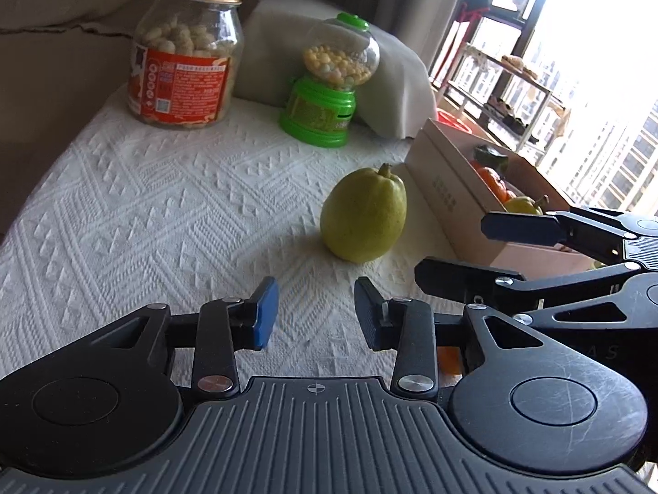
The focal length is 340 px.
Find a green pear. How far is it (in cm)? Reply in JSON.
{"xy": [365, 209], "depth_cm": 21.5}
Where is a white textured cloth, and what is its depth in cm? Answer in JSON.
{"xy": [140, 215], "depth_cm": 21.3}
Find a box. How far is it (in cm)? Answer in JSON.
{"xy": [451, 186], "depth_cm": 32.3}
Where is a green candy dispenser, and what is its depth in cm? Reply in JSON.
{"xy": [340, 48], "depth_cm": 33.8}
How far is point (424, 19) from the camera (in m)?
0.543
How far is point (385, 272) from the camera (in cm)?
25.0
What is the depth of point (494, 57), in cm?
195.3
